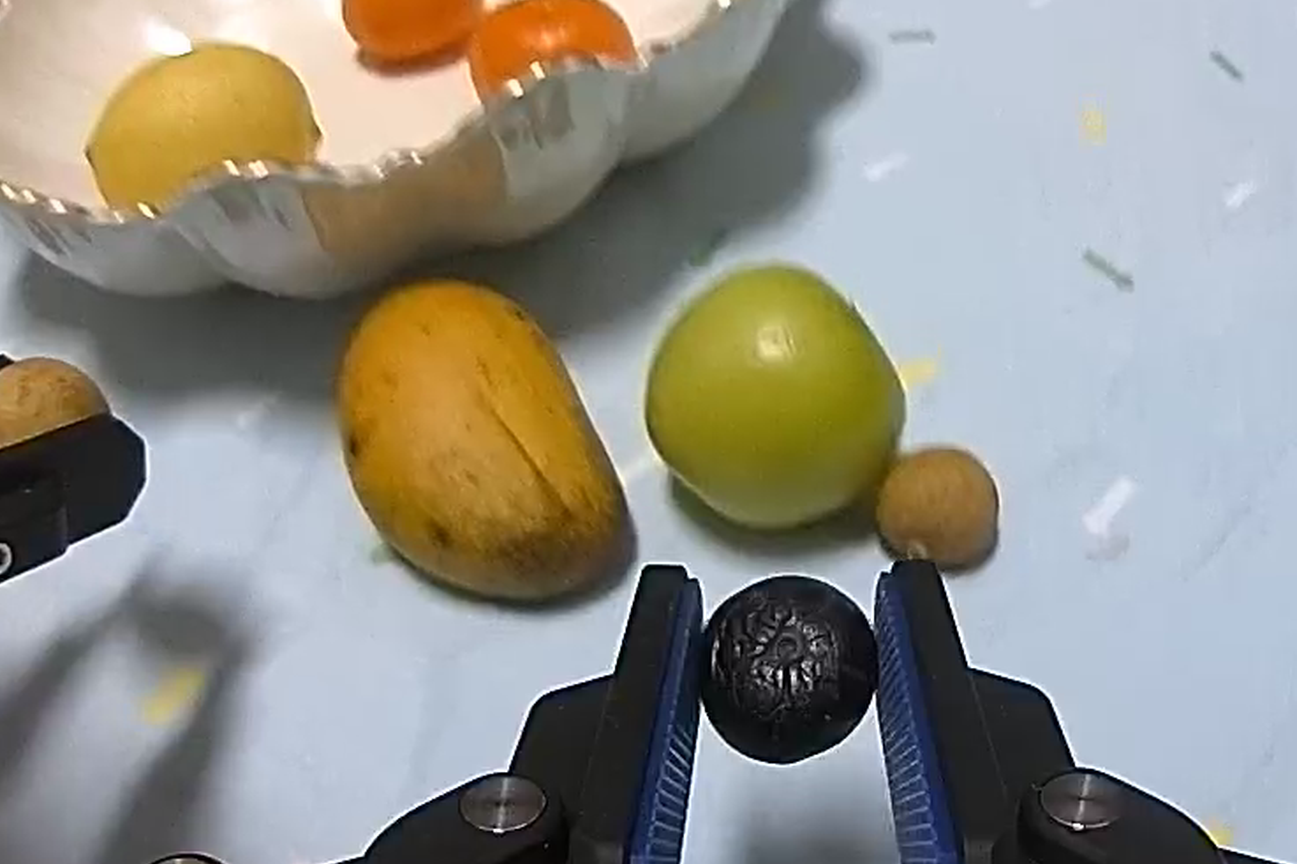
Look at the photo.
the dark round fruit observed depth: 11.5 cm.
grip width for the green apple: 4.7 cm.
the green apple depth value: 18.5 cm.
